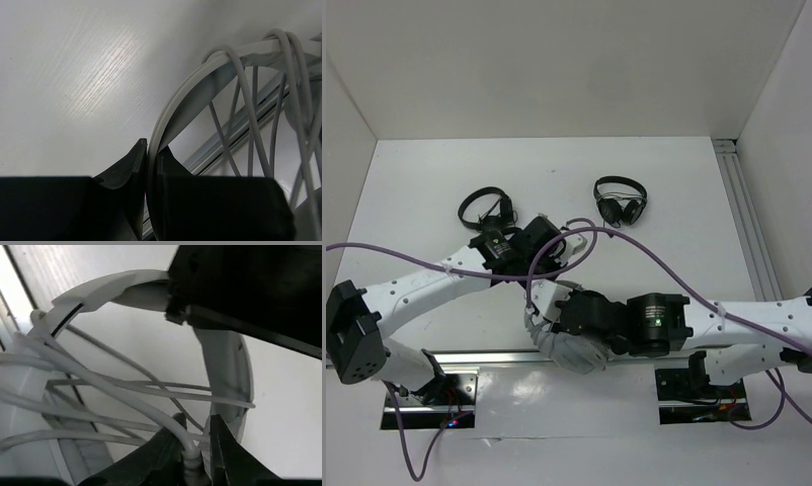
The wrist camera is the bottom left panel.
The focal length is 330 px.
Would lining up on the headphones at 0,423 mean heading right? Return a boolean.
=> false
